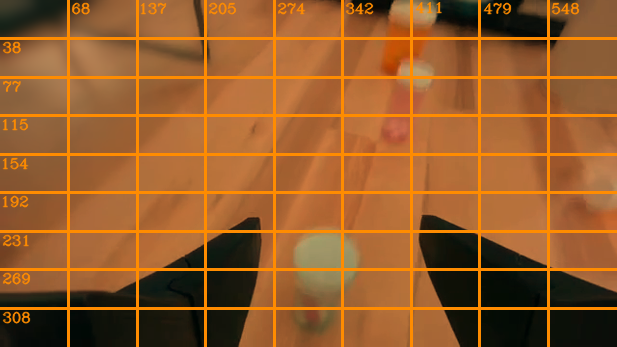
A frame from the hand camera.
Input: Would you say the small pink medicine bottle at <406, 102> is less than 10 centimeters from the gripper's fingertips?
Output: No.
